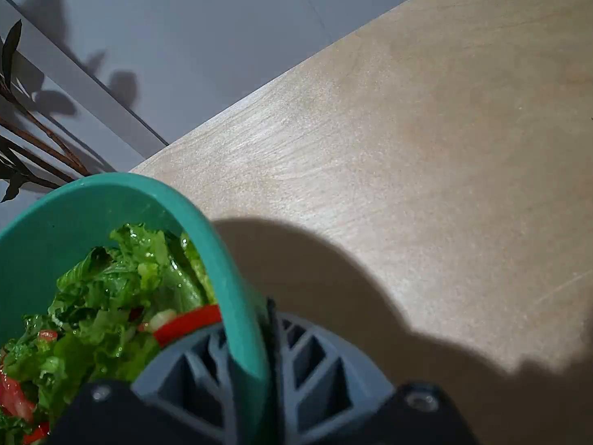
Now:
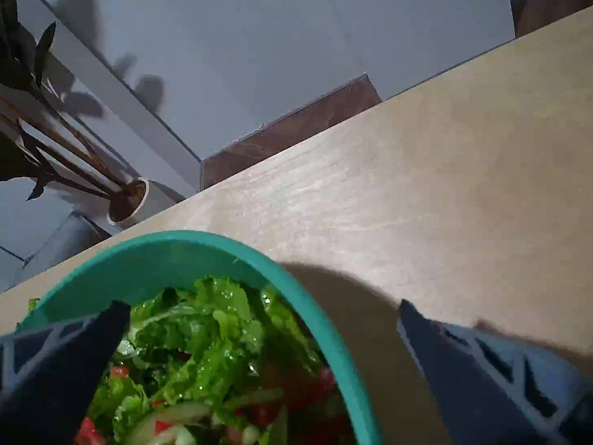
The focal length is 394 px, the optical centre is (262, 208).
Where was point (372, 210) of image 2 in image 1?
[307, 156]
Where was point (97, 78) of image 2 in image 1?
[68, 75]
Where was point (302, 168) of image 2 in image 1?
[242, 124]
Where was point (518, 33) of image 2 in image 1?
hidden
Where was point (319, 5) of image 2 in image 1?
out of view
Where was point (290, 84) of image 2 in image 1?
[264, 72]
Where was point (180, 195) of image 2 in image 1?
hidden
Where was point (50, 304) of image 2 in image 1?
out of view
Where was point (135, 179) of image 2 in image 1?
hidden
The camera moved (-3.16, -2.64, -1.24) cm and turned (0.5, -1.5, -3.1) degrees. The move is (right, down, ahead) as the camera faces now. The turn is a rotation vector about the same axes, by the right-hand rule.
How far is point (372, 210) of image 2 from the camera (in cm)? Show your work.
Match in image 1: (307, 156)
Lens distortion: small
Without the rotation = (307, 156) rotated by (-0.5, 1.5, 3.1) degrees = (320, 162)
Parallax in x = 320 - 372 = -52 px
Pixels from centre = 320 - 262 = 58 px
Depth = (focal length · move right - pixels from centre · move ahead) / parallax = (394 · (-3.16) - 58 · (-1.24)) / (-52) = (-1245.04 - (-71.92)) / (-52) = -1173.12 / (-52) = 22.6 cm
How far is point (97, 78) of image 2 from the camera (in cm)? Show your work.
Match in image 1: (68, 75)
Lens distortion: too large to triangulate
Depth ≈ 130.0 cm
